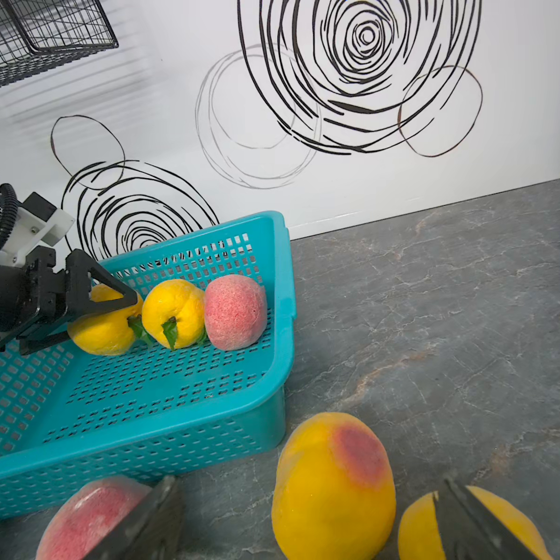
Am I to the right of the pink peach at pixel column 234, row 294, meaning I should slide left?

yes

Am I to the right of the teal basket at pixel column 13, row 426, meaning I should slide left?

yes

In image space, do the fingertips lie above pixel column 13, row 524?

Yes.

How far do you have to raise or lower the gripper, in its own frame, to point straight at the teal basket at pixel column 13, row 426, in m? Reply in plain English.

It's 0.189 m down in the gripper's frame.

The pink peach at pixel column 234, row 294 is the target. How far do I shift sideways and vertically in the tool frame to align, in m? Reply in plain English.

The gripper should go 0.082 m left and 0.072 m down.

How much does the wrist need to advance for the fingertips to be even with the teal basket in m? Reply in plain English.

Still 0.165 m.

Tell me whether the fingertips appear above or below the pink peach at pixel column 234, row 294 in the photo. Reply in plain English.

In the photo, the fingertips are below the pink peach at pixel column 234, row 294.

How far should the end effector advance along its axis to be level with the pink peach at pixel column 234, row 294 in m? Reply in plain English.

0.223 m in the pointing direction.

